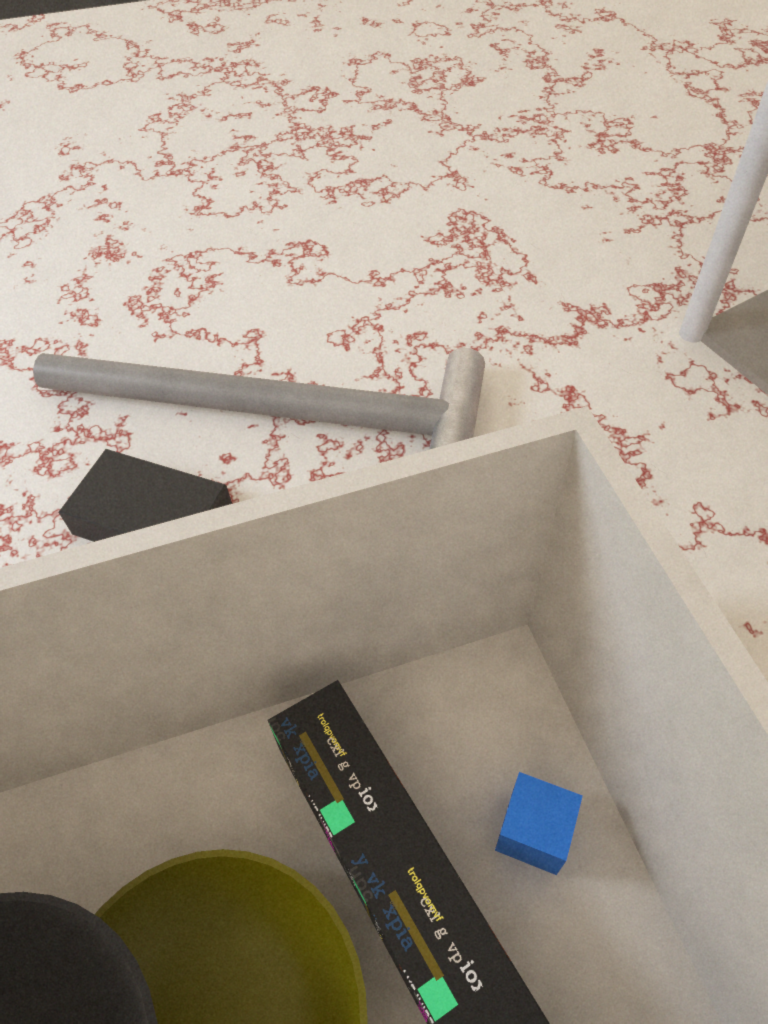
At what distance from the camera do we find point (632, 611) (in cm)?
31.5

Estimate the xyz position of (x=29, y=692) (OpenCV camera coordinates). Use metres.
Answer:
(-0.152, 0.077, 0.343)

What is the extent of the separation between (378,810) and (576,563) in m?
0.140

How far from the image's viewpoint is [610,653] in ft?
1.144

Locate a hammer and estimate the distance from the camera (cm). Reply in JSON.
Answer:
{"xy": [282, 396], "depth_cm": 53.6}

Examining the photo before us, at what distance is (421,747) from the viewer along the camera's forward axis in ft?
1.364

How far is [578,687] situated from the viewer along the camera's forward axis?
40.1cm

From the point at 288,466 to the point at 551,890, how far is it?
296 mm

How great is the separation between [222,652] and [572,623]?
166 mm

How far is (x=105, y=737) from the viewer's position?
1.306 feet

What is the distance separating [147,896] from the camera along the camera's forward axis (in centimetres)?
35.7

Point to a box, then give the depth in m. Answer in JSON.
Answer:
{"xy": [136, 497], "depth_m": 0.487}

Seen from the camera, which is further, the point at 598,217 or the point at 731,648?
the point at 598,217

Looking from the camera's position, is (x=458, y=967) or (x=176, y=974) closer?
(x=458, y=967)

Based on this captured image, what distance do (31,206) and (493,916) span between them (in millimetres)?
678

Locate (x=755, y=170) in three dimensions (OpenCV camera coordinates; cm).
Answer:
(22.1, -20.3, 47.7)

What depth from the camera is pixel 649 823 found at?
1.179 ft

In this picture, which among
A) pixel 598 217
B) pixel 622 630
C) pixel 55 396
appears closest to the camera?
pixel 622 630

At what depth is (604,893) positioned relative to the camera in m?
0.373
